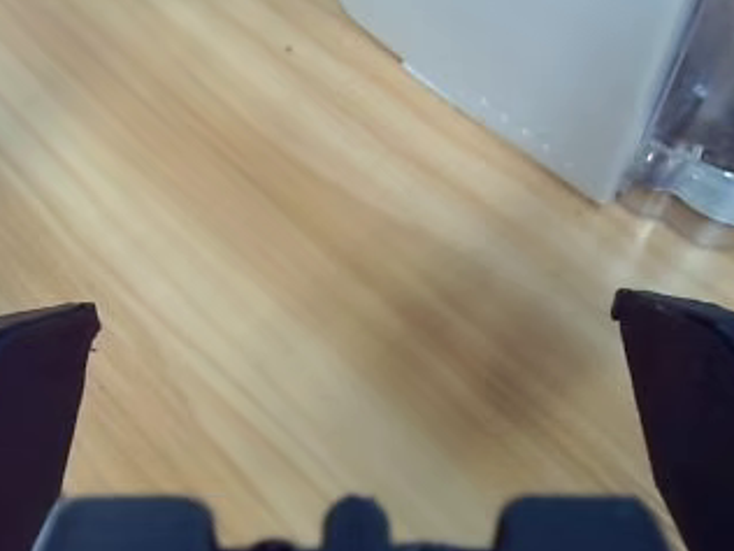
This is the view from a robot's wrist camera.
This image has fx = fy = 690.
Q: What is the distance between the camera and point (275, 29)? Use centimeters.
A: Its depth is about 38.4 centimeters.
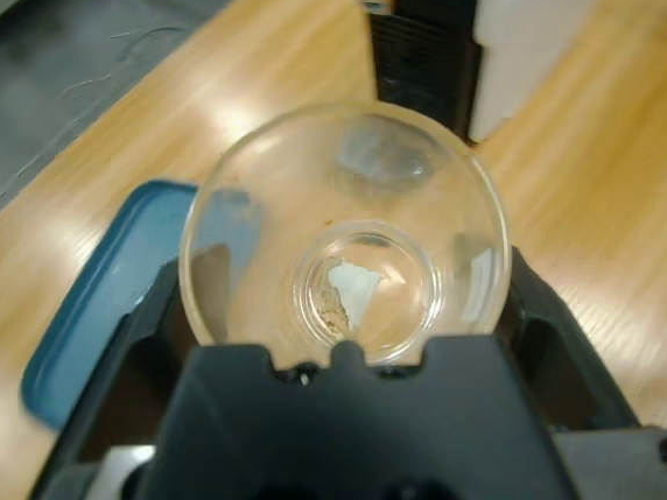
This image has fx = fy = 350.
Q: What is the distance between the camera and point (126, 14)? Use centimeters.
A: Its depth is about 216.3 centimeters.
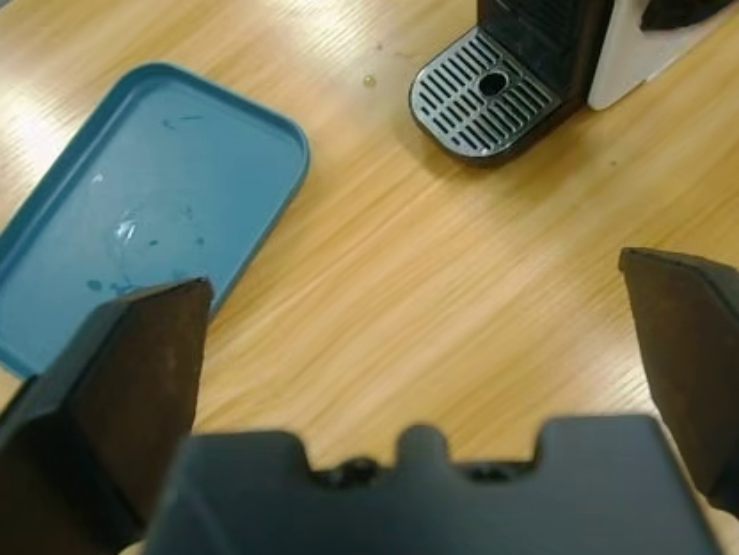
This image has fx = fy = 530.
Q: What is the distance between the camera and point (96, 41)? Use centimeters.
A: Its depth is about 45.4 centimeters.
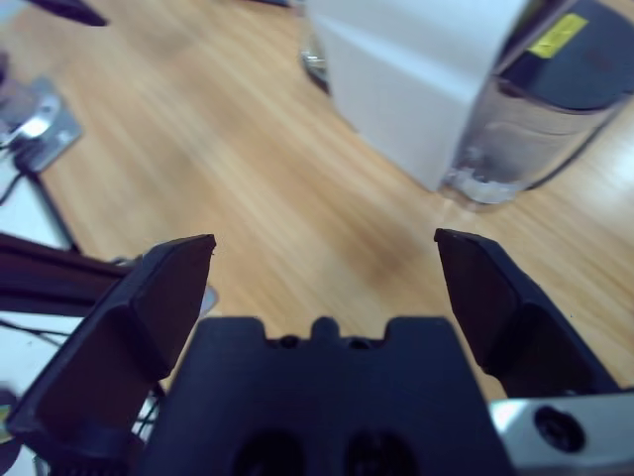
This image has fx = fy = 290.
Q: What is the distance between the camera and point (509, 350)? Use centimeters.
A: Its depth is about 8.0 centimeters.
